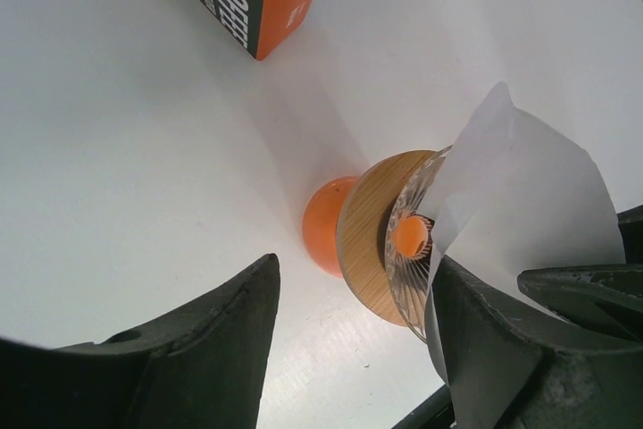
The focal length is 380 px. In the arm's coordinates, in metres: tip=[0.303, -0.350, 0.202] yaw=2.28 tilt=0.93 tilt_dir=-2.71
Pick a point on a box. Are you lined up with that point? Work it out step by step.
Box: pixel (261, 21)
Spot straight below the gripper: (280, 237)
Offset right in the picture ≈ -0.024 m
Offset up in the picture ≈ 0.141 m
Picture right, in the arm's axes = (cos(yaw), sin(yaw)) = (cos(2.28), sin(2.28)) = (-0.651, 0.759)
Picture up, in the arm's axes = (-sin(yaw), cos(yaw)) = (-0.759, -0.651)
Move = offset right × picture right + offset up × picture up = -0.024 × (-0.651, 0.759) + 0.141 × (-0.759, -0.651) = (-0.091, -0.110) m
Target = tip + move = (0.303, -0.350) + (-0.091, -0.110) = (0.212, -0.460) m
Length of the move = √((-0.091)² + (-0.110)²) = 0.143 m
Lined up (within 0.02 m)? 0.143 ≥ 0.02, so no
